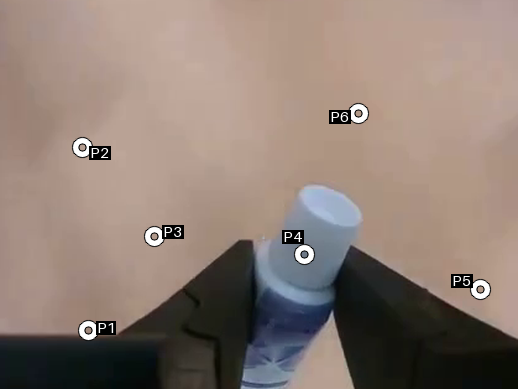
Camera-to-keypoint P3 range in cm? ~17.2 centimetres.
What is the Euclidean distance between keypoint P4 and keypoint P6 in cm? ~10.0 centimetres.
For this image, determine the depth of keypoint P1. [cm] ~17.6 centimetres.
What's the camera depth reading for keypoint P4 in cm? ~8.3 centimetres.
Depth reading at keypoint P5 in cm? ~16.9 centimetres.
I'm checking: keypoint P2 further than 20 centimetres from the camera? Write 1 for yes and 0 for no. 0
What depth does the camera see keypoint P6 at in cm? ~16.6 centimetres.
